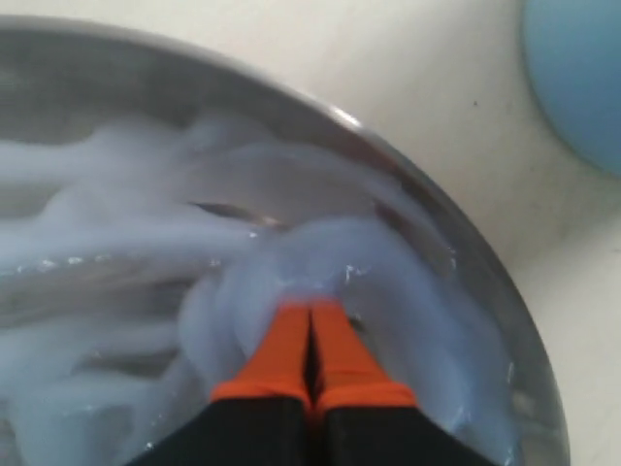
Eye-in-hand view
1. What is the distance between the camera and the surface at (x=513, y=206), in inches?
5.3 in.
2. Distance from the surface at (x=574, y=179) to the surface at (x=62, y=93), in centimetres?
13.5 cm.
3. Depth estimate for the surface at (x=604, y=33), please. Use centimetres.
10.7 cm.
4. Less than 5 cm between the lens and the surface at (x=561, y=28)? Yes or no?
No.
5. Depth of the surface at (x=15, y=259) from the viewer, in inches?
4.2 in.
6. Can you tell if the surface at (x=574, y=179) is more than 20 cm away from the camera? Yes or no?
No.
